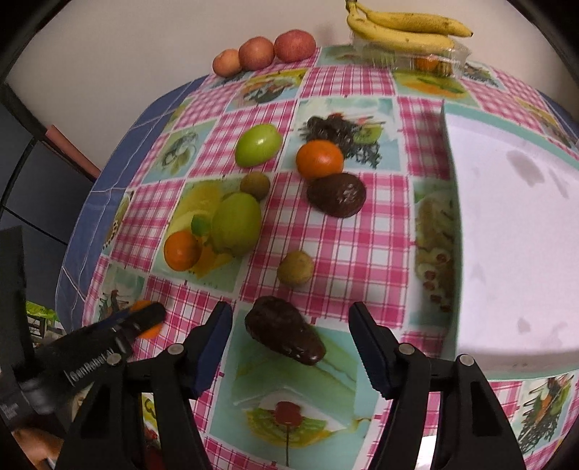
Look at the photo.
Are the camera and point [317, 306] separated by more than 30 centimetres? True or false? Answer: False.
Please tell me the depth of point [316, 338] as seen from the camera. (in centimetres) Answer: Roughly 12.8 centimetres from the viewpoint.
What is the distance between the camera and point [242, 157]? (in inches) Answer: 7.8 inches from the camera.
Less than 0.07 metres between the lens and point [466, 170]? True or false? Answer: False.
